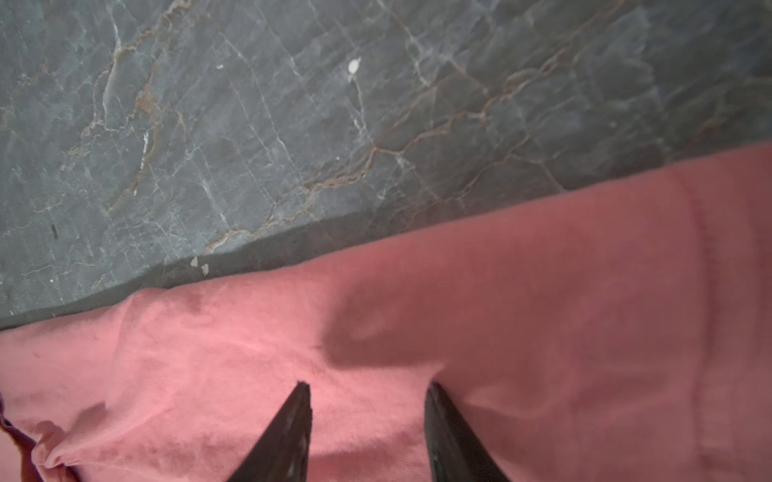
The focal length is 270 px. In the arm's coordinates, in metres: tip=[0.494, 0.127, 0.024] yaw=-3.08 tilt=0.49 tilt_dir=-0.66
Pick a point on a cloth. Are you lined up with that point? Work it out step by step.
Cloth: at (501, 312)
Spot straight below the gripper: (372, 384)
Error right in the picture ≈ 0.042 m
Error up in the picture ≈ 0.031 m
Picture right, in the arm's axes = (cos(yaw), sin(yaw)) = (cos(-3.08), sin(-3.08)) = (-0.998, -0.062)
Picture up, in the arm's axes = (-sin(yaw), cos(yaw)) = (0.062, -0.998)
Move = error right × picture right + error up × picture up = 0.042 × (-0.998, -0.062) + 0.031 × (0.062, -0.998) = (-0.040, -0.034) m
Target = tip + move = (0.494, 0.127) + (-0.040, -0.034) = (0.454, 0.093) m
Length of the move = √((-0.040)² + (-0.034)²) = 0.052 m
Lined up (within 0.02 m)? 0.052 ≥ 0.02, so no
